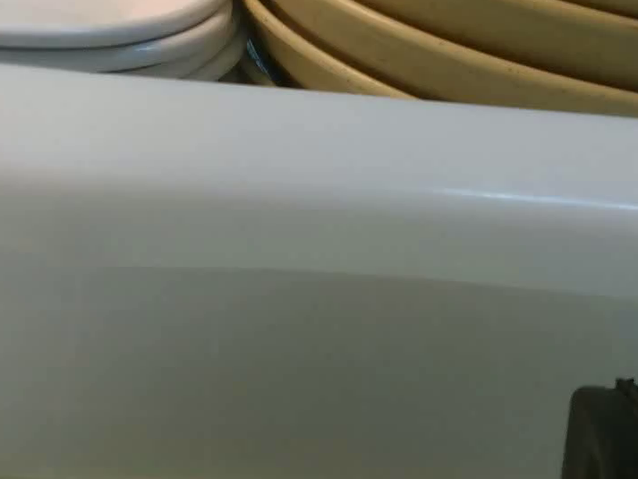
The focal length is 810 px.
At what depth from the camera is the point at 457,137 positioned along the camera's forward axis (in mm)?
148

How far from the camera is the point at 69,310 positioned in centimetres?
17.2

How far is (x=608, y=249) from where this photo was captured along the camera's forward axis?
0.474ft

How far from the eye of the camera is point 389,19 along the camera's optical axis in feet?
0.651

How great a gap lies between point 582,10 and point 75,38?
11.8 cm

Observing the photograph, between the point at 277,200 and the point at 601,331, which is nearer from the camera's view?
the point at 277,200

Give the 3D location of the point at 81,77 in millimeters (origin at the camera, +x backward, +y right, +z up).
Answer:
(-154, -45, 31)

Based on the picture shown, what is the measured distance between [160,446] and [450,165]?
120 millimetres

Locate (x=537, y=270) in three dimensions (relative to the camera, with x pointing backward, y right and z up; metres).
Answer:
(-0.148, 0.040, -0.006)

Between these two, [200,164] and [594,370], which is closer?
[200,164]

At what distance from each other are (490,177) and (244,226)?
0.044m

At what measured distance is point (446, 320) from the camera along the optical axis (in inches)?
6.71

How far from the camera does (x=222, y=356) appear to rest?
0.601ft

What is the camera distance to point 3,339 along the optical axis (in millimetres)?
180

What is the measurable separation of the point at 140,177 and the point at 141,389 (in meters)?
0.076

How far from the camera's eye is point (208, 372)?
0.616 ft

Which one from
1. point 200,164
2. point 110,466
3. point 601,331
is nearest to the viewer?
point 200,164

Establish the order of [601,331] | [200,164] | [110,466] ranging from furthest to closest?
[110,466] → [601,331] → [200,164]

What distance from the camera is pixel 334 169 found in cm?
13.9

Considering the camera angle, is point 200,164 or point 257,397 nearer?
point 200,164

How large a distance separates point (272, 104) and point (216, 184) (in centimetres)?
2.3

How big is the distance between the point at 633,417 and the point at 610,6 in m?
0.110

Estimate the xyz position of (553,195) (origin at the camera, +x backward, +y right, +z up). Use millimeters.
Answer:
(-140, 41, 8)
